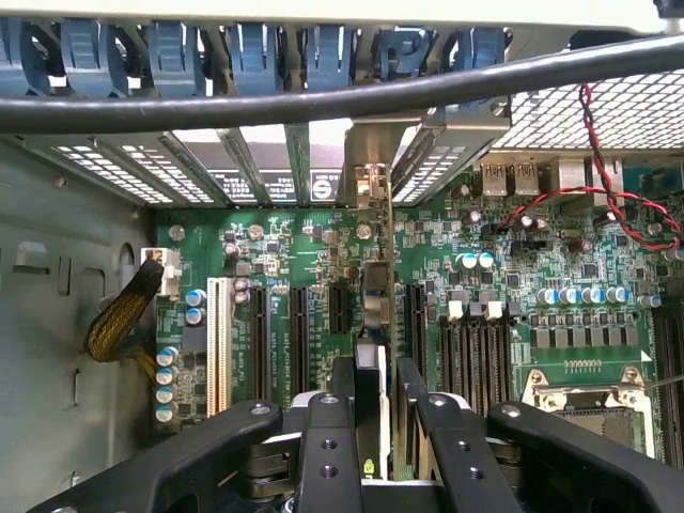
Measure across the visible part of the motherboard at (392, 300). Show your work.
Real size ≈ 26.4 cm
Edge pixels: (179, 290), (653, 314)
Size in pixels = sqrt((653 - 179)^2 + (314 - 290)^2) = 475 px
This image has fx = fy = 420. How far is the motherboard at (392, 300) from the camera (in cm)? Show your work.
Depth = focal length * real size / size in pixels = 420 * 26.4 / 475 = 23.3 cm
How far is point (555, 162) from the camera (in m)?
0.213
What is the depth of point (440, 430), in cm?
9.3
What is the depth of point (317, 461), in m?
0.081
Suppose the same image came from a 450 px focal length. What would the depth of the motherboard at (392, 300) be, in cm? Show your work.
Depth = focal length * real size / size in pixels = 450 * 26.4 / 475 = 25.0 cm
